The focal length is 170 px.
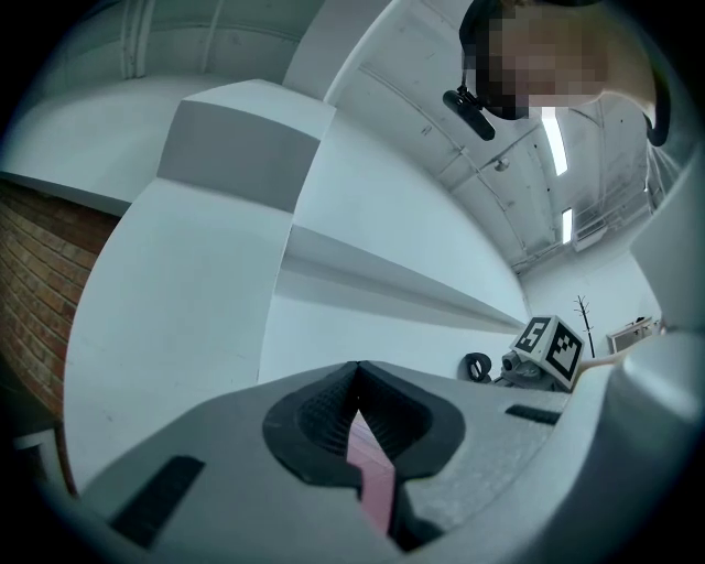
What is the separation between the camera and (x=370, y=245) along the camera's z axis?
566 mm

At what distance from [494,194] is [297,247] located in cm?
272.6

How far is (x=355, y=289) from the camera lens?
654mm

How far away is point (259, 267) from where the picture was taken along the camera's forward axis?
0.311m

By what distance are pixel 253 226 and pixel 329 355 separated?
422 millimetres

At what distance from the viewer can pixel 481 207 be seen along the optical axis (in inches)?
81.35

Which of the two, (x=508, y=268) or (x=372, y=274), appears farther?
(x=508, y=268)

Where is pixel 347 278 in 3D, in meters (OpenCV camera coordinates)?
(-0.024, -0.007, 0.655)

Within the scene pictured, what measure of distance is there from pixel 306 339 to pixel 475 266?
138.8cm

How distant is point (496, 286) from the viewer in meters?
1.414

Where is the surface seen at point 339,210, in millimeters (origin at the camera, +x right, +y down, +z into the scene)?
(-48, -241, 555)

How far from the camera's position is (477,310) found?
3.770 feet

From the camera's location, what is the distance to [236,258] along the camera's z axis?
0.291 meters

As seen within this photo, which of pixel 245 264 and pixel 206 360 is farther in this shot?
pixel 245 264

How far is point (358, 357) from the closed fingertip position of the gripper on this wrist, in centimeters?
48.4

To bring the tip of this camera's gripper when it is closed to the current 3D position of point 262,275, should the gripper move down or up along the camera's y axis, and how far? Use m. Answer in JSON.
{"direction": "up", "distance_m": 0.061}

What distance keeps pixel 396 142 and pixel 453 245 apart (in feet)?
4.412

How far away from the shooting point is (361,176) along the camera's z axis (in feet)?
2.483

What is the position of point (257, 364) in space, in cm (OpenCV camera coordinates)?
(-16.4, 14.3, 24.2)

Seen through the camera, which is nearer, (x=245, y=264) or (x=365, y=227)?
(x=245, y=264)

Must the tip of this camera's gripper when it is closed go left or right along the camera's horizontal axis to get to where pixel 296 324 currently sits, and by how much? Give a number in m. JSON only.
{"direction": "left", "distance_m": 0.181}

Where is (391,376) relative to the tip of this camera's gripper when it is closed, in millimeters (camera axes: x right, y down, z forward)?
(14, 1, -25)

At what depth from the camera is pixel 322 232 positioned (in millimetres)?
471

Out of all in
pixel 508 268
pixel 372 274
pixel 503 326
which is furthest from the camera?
pixel 508 268

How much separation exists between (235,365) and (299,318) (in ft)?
0.891

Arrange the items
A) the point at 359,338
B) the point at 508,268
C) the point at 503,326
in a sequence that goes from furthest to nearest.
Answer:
the point at 508,268, the point at 503,326, the point at 359,338

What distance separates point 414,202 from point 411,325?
0.776m
